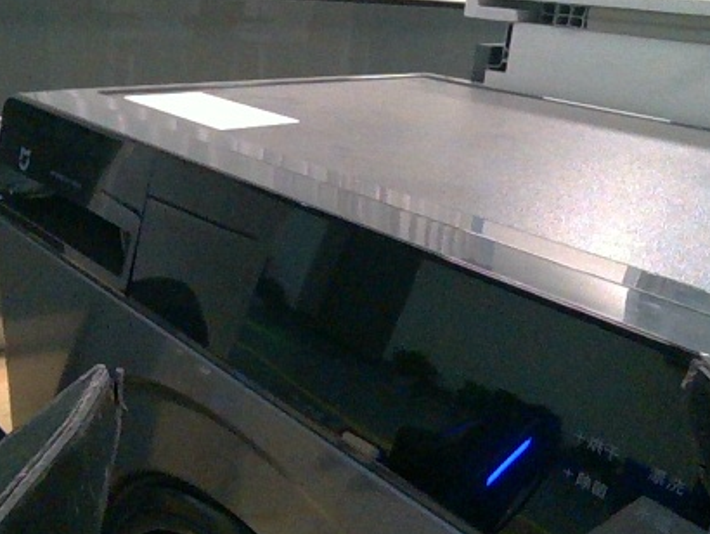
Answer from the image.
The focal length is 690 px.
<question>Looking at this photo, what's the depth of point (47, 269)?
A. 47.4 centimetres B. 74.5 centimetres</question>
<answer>A.</answer>
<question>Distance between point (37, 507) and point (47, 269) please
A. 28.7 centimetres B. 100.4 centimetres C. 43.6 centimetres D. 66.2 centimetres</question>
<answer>C.</answer>
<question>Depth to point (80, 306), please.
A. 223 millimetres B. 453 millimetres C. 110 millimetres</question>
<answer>B.</answer>
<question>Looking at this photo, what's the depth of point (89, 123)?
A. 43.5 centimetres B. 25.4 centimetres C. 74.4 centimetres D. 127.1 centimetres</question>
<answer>A.</answer>
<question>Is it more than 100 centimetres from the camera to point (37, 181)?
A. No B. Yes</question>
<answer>A.</answer>
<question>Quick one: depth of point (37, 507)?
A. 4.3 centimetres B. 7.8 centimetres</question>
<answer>B.</answer>
